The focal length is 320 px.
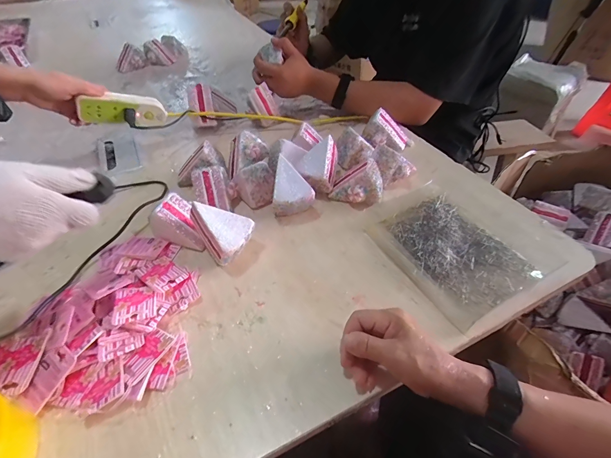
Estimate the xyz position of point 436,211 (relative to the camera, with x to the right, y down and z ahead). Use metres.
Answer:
(0.209, -0.028, 0.508)

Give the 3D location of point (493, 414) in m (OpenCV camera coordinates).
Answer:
(0.172, 0.171, 0.294)

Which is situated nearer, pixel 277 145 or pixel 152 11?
pixel 277 145

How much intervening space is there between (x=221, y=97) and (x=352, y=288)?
0.597 m

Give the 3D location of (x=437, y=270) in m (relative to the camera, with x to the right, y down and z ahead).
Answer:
(0.181, 0.057, 0.440)

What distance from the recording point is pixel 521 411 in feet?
0.955

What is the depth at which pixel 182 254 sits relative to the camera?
48.3 cm

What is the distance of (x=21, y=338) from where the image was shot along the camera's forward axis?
1.240ft

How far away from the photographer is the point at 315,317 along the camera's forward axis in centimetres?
40.3

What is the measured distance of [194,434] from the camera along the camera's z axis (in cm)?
31.6

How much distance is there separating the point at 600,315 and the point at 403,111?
67.5cm

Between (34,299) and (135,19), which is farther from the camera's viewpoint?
(135,19)

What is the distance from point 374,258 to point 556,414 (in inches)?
9.89

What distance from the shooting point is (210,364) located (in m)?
0.362

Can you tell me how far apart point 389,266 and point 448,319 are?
0.100 meters

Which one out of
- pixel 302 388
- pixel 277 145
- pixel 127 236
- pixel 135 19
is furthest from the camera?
pixel 135 19

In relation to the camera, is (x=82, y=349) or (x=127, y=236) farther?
(x=127, y=236)

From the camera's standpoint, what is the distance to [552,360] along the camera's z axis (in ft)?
1.515

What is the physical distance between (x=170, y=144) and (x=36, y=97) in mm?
233

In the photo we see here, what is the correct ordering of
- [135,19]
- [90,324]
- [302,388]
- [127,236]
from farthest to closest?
[135,19]
[127,236]
[90,324]
[302,388]

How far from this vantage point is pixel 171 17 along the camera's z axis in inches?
69.61

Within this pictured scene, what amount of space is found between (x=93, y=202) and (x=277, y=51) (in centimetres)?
53.4

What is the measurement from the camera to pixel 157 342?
1.211ft
